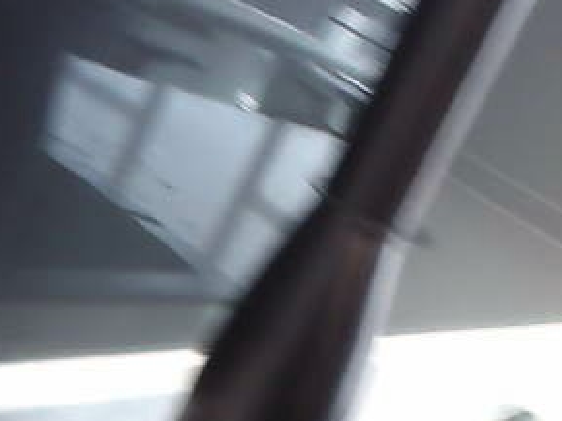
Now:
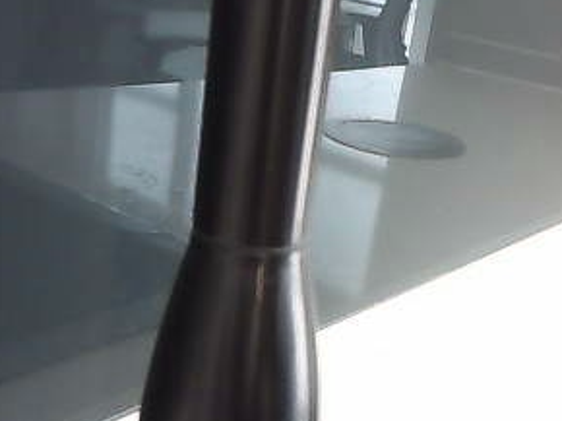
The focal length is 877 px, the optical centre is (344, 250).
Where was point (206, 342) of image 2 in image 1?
[300, 295]
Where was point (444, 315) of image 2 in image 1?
[407, 372]
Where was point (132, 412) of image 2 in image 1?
[140, 357]
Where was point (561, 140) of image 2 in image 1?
[538, 256]
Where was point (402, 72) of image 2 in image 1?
hidden
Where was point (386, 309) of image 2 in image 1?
hidden
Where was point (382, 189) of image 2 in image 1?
hidden
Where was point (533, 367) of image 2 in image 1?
out of view
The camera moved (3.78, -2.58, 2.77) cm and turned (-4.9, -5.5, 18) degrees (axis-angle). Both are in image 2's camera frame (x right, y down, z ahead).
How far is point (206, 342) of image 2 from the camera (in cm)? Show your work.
In image 1: (300, 295)
Lens distortion: small
Without the rotation = (300, 295) rotated by (4.9, 5.5, -18) degrees = (387, 219)
Parallax in x = 387 − 206 = 181 px
Pixels from centre = 387 − 344 = 43 px
Depth = (focal length × move right − pixels from centre × move ahead) ÷ parallax = (877 × 3.78 − 43 × 2.77) ÷ 181 = (3315.06 − 119.11) ÷ 181 = 3195.95 ÷ 181 = 17.7 cm
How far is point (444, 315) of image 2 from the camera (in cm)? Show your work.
In image 1: (407, 372)
Lens distortion: small
Without the rotation = (407, 372) rotated by (4.9, 5.5, -18) degrees = (514, 260)
Parallax in x = 514 − 444 = 70 px
Pixels from centre = 514 − 344 = 170 px
Depth = (focal length × move right − pixels from centre × move ahead) ÷ parallax = (877 × 3.78 − 170 × 2.77) ÷ 70 = (3315.06 − 470.9) ÷ 70 = 2844.16 ÷ 70 = 40.6 cm
